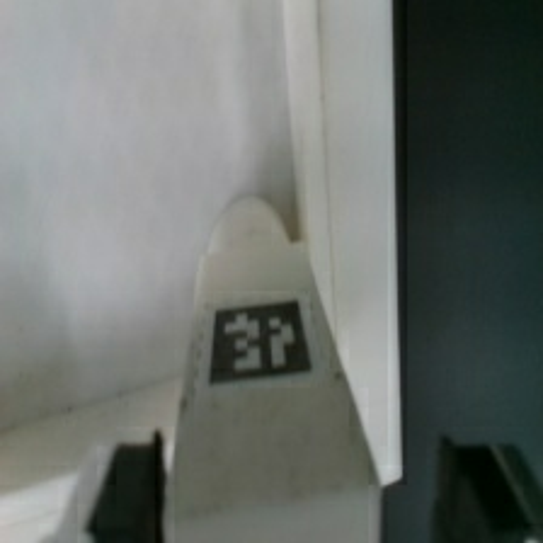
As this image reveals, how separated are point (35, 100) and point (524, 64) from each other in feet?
0.59

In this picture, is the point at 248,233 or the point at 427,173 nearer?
the point at 248,233

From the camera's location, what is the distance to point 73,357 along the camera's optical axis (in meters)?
0.15

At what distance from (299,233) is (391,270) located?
36mm

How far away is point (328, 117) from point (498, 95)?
0.08 metres

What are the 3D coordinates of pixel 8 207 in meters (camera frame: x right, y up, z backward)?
(-0.094, 0.012, -0.134)

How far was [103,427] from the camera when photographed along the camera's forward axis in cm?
14.0

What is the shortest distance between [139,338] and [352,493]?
10.8 centimetres

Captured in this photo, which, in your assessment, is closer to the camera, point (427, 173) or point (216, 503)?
point (216, 503)

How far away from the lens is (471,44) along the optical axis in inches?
5.72

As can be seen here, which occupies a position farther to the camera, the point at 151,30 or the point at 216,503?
the point at 151,30

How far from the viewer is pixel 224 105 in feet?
0.45

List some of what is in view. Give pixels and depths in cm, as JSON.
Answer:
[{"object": "white tabletop", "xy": [122, 219], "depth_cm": 14.0}, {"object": "tagged leg", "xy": [263, 340], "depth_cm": 8.7}]

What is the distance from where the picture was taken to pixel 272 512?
61 mm

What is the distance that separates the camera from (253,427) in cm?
7.1

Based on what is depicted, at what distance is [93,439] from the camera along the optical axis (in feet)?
0.45

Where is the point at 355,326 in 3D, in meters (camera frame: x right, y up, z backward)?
(0.027, -0.011, -0.128)

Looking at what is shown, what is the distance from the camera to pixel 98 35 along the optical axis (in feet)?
0.42
